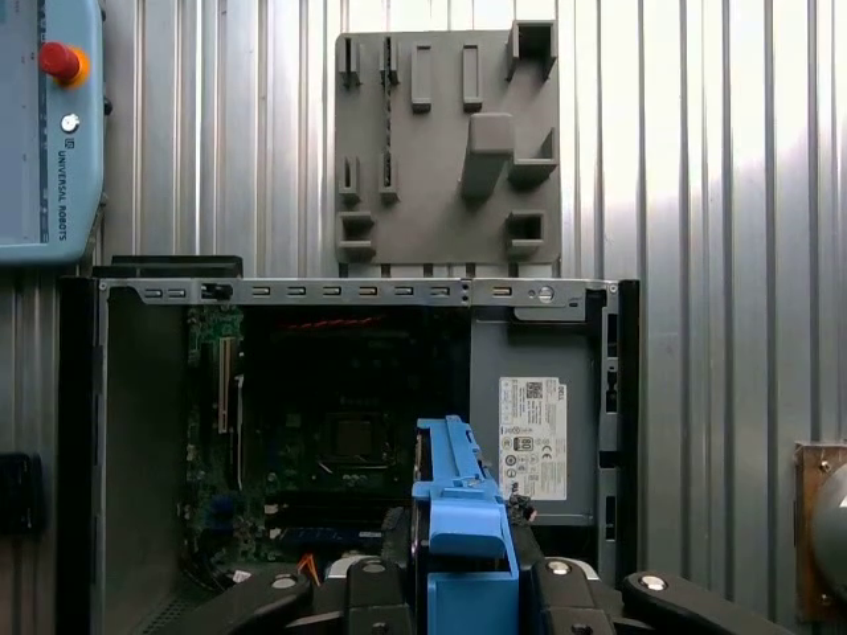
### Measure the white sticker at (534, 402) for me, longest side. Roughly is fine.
76 mm

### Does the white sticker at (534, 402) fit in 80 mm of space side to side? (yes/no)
yes

